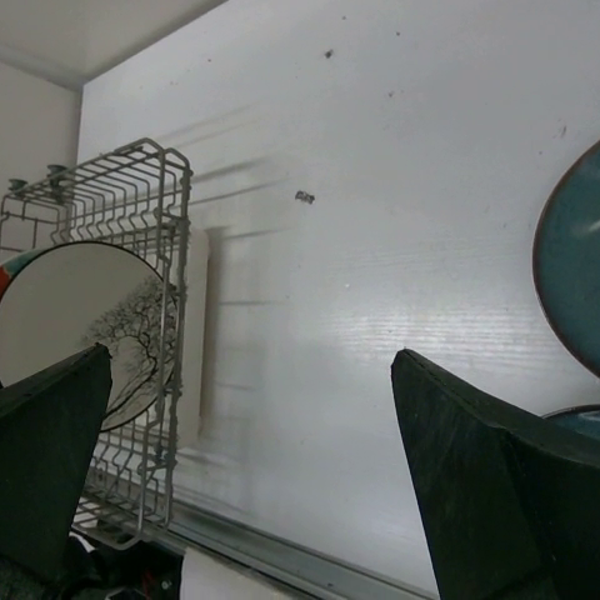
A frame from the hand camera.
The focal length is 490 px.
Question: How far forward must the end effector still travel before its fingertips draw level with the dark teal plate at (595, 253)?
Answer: approximately 18 cm

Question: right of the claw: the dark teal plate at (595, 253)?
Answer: yes

